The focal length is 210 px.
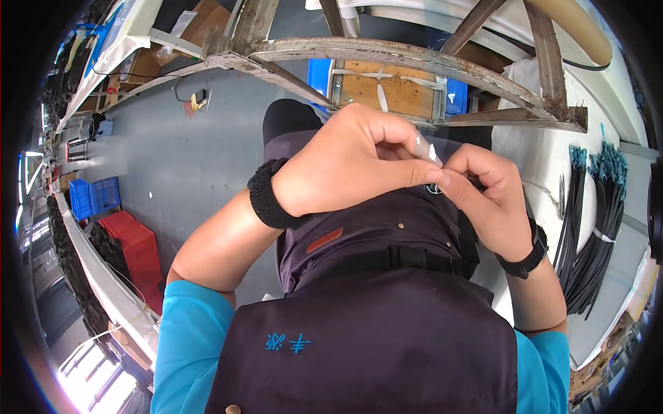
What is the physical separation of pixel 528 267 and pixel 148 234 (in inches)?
86.63

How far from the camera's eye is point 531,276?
0.141m

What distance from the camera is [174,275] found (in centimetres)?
19.8

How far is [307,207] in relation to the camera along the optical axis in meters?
0.148

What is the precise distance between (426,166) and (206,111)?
4.470 feet

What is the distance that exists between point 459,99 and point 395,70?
220 mm

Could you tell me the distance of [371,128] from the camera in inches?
5.37

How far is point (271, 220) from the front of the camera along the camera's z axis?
0.154 metres

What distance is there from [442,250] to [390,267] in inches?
3.64

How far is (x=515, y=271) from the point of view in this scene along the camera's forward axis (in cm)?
15.3

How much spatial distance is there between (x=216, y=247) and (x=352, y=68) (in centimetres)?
59.6

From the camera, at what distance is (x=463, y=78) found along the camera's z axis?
0.391 feet

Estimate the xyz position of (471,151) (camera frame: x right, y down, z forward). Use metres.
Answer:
(0.104, -0.048, 0.144)

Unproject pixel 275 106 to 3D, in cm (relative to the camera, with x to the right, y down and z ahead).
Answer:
(-16.9, -26.1, 46.9)

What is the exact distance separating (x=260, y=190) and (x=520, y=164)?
1.786ft

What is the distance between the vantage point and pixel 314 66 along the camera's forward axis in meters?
0.559

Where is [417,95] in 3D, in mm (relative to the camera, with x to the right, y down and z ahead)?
(221, -339, 528)

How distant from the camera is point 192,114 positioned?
1.010 m
